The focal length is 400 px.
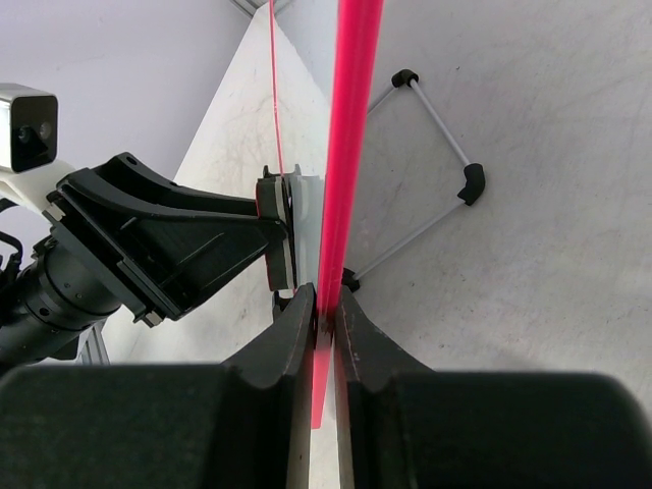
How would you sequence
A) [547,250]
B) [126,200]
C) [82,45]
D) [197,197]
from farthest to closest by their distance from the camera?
1. [82,45]
2. [197,197]
3. [126,200]
4. [547,250]

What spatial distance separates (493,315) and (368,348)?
136 millimetres

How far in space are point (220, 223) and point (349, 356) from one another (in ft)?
0.539

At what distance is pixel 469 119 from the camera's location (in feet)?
0.855

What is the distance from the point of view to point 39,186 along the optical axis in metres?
0.223

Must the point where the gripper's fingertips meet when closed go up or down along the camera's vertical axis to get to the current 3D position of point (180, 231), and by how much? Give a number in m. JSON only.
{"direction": "up", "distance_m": 0.028}

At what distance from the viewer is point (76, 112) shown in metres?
0.694

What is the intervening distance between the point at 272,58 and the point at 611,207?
1.782 ft

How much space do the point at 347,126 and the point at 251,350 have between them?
51 mm

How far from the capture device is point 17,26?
630 mm

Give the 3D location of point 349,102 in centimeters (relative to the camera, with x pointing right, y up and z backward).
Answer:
(0.4, 2.7, -7.3)

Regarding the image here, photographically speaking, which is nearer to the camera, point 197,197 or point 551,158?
point 551,158

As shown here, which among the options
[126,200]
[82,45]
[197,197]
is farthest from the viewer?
[82,45]

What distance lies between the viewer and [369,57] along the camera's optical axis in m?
0.068

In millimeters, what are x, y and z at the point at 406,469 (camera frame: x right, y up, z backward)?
(6, -16, -29)

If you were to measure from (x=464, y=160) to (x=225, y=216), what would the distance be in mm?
150

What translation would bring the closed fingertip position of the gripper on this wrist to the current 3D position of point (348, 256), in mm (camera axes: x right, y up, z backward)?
(18, 13, -147)

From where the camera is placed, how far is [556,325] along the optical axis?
176 millimetres

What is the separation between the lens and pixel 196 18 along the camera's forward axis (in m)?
0.768

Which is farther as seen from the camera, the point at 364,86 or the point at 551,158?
the point at 551,158

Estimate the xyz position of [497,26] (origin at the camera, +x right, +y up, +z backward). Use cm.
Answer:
(11.8, 15.5, -27.3)

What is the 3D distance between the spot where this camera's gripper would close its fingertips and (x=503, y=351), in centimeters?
9.9

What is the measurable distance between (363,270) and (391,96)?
157 millimetres

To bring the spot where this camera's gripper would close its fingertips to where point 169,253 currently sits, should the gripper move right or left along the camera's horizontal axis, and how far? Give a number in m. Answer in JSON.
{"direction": "left", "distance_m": 0.090}

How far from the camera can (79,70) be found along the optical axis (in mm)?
685

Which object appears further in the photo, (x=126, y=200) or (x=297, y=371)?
(x=126, y=200)

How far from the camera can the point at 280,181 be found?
239mm
